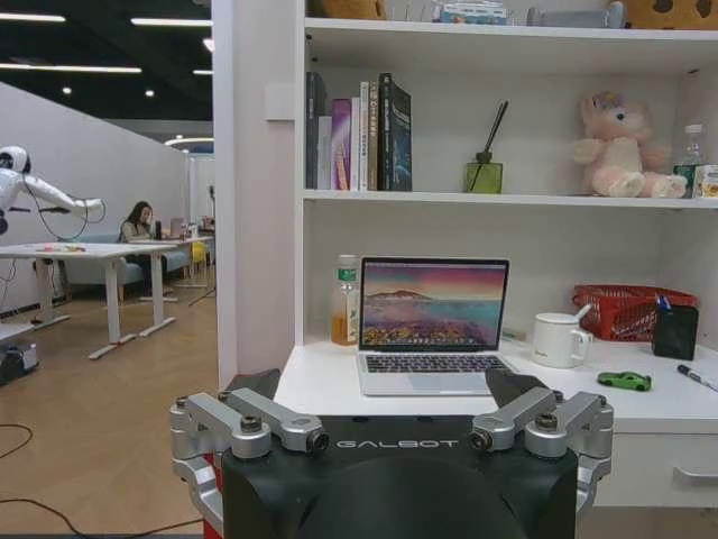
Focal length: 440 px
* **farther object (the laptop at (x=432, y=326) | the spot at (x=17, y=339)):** spot at (x=17, y=339)
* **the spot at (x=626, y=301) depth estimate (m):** 1.0
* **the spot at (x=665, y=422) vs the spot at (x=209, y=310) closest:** spot at (x=665, y=422)
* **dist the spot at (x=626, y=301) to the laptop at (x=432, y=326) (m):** 0.5
